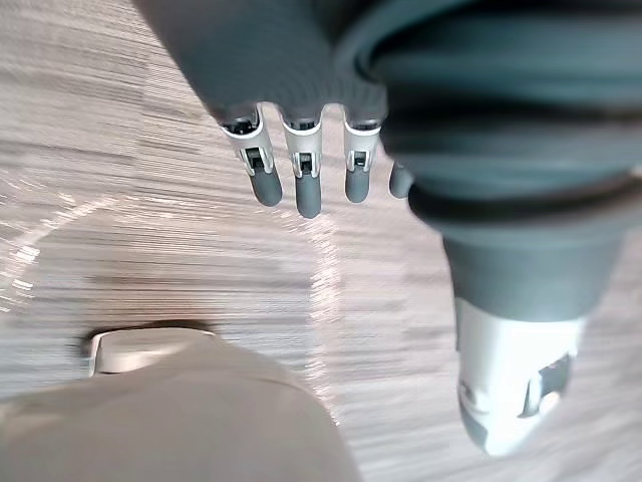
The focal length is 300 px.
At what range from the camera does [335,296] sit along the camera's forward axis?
0.608m

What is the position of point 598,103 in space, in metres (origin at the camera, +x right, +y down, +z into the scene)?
(0.036, -0.020, 0.040)

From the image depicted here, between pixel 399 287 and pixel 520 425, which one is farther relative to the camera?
pixel 399 287

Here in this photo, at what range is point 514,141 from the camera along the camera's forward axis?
0.148 feet

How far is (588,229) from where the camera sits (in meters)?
0.048

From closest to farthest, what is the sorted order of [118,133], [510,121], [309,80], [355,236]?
[510,121]
[309,80]
[118,133]
[355,236]

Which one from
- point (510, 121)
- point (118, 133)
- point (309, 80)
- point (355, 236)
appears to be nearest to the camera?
point (510, 121)

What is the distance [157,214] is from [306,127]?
466 mm

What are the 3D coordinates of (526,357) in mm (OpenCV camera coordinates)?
(45, 25, 69)

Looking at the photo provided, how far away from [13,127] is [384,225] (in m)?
0.641

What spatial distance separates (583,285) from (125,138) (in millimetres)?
602

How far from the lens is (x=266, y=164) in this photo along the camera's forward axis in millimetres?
149

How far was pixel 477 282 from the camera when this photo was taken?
6.6 centimetres

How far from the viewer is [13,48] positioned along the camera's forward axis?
1.435 ft

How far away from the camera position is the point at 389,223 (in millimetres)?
671

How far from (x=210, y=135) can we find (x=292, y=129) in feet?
1.585

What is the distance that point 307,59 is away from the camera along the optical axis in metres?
0.064

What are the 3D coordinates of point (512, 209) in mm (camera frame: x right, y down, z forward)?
(31, -7, 52)

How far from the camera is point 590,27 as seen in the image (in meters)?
0.036

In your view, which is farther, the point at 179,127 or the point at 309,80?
the point at 179,127

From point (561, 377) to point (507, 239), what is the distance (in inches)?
1.64

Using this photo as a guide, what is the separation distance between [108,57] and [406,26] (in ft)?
2.091

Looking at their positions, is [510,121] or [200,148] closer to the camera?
[510,121]
